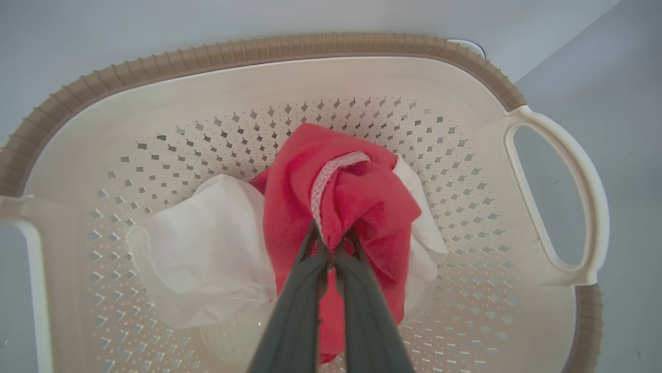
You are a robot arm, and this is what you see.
Prompt: Give me the direct distance from the spot at pixel (117, 343) to the basket @ (259, 48). (Unit: cm) Leave out the unit.
Response: 24.8

Prompt: How far does the basket @ (259, 48) lie from the point of view of this shot, in cm? Leave out the unit.
Response: 16.2

Prompt: Say how far the spot at pixel (367, 15) is from the spot at pixel (339, 54). (Unit: cm) Leave out the unit.
Response: 3.0

Prompt: How far into the scene is the spot at pixel (367, 15), counting from the camera, in cm? Leave out the unit.
Response: 16.5

